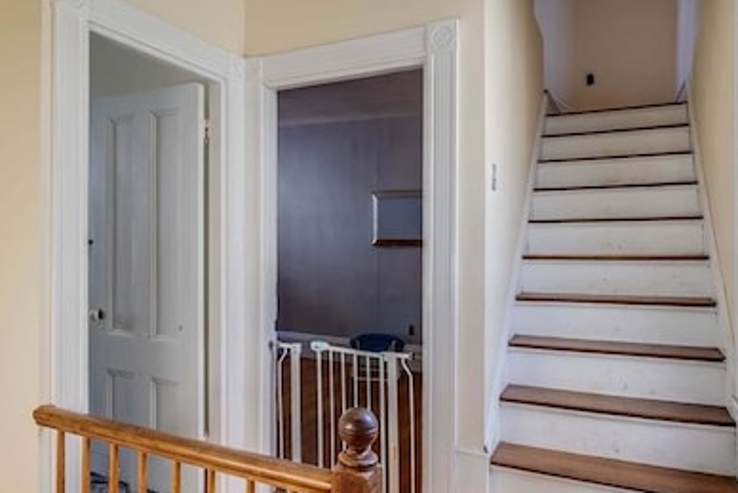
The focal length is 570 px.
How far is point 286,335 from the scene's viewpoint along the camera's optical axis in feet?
20.9

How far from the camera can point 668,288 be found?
2869 mm

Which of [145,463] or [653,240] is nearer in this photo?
[145,463]

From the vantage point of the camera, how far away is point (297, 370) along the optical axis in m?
2.51

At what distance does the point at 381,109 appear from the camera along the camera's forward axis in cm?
612

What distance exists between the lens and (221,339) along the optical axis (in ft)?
8.53

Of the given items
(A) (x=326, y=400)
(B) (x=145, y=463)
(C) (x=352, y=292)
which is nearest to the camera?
(B) (x=145, y=463)

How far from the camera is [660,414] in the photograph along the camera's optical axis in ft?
7.53

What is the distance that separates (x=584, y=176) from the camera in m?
3.60

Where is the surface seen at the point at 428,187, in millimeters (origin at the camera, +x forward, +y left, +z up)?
(2405, -237, 234)

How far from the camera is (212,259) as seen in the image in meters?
2.63

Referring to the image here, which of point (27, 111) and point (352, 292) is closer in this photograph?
point (27, 111)

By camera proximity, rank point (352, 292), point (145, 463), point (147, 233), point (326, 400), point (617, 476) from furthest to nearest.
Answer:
point (352, 292) > point (326, 400) > point (147, 233) > point (617, 476) > point (145, 463)

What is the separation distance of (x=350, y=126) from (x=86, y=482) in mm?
5228

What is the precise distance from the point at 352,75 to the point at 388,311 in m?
3.95

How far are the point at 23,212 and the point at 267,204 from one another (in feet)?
3.65

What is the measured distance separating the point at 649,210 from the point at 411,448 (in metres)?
1.85

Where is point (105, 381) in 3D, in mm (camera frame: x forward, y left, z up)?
(2849, 1383, -708)

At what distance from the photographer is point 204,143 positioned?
2.64 meters

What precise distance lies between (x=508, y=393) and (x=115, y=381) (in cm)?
196

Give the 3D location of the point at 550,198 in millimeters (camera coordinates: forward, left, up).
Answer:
(3429, -1030, 260)

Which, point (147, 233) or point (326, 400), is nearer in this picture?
point (147, 233)

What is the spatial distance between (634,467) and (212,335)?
6.07ft
